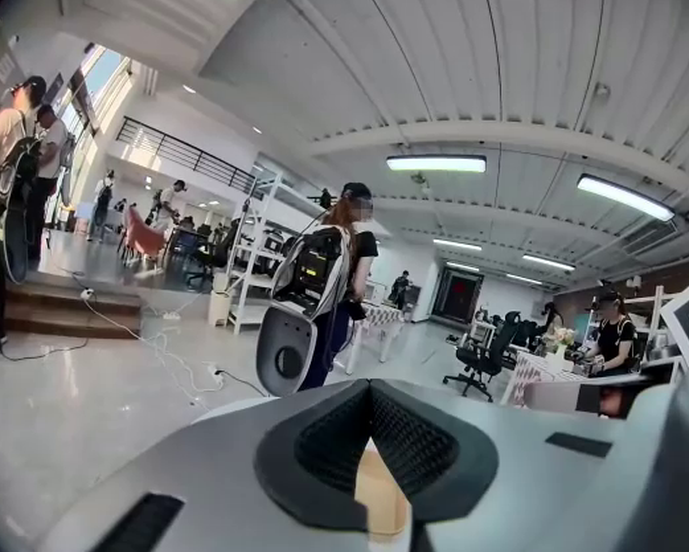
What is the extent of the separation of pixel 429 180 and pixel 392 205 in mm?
1212

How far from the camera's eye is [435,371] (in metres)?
2.483

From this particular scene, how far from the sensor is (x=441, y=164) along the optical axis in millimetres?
1896

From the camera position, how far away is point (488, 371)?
1.837 metres

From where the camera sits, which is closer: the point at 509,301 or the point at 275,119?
the point at 275,119

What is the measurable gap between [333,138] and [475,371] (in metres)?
3.765

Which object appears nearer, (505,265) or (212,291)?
(212,291)

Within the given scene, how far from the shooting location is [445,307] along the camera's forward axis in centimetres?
500.1

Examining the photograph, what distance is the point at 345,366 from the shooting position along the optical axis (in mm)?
2136

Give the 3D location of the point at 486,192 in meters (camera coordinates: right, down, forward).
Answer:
(2.168, -1.337, 2.535)

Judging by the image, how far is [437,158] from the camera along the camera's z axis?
6.055 ft

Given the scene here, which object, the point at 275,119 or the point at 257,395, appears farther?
the point at 275,119

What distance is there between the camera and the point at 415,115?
5.717 ft

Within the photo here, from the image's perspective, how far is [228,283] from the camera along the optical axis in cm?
239.8

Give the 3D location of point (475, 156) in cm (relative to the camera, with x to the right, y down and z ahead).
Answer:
(129.0, -123.1, 160.0)

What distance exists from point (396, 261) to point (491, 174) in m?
3.291

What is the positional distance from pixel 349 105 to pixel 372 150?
2.645 ft

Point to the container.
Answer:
(382, 491)
